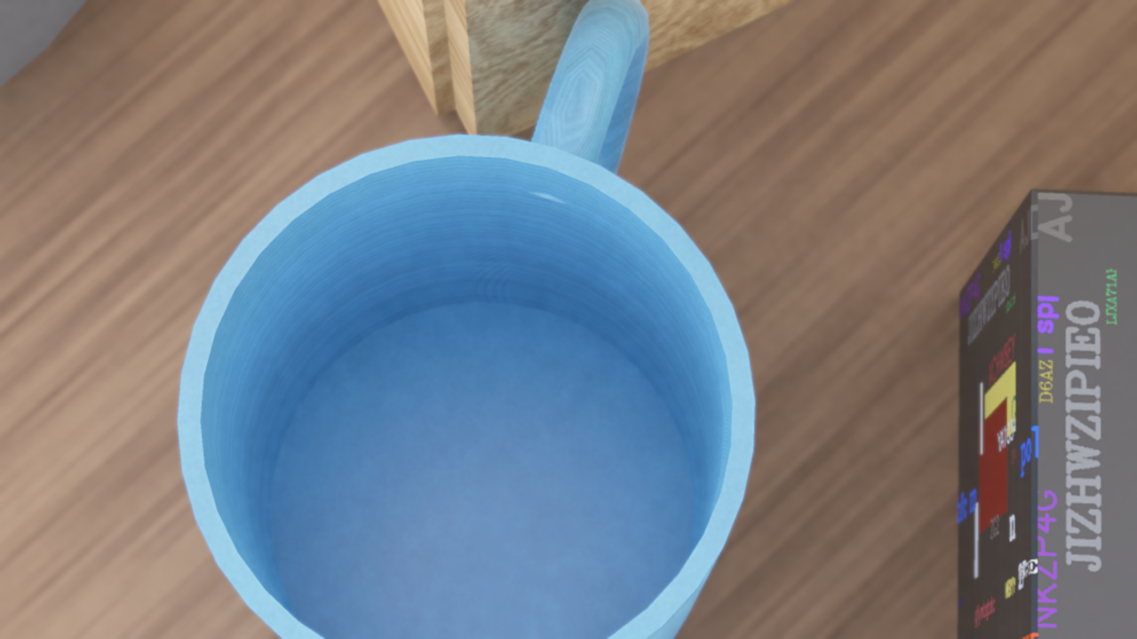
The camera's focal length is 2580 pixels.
Query: What's the z-distance of the mug @ (473, 386) from the camera (m)? Roughly is fine.
Result: 0.43 m, roughly.
Query: How much is the distance from the mug @ (473, 386) to point (370, 577) (m)? Roughly is fine.
Result: Approximately 0.04 m.
Query: Which one's nearer, point (457, 169) or point (578, 566)?
Result: The closer one is point (457, 169).
Query: How far off is point (370, 577) from whoever took this picture (m)? Roughly is fine.
Result: I'd estimate 0.43 m.
Query: Point (1109, 252) is less than 0.8 m from camera, true?
Result: yes
Query: Please report the distance between the lens and point (610, 593). In m, please. Roughly is fine.
Result: Point (610, 593) sits about 0.43 m away.
Query: What's the range from the camera to point (317, 271) (m)? Roughly is fine.
Result: 0.38 m from the camera.
Query: Under 0.8 m from the camera, point (638, 353)?
Result: yes
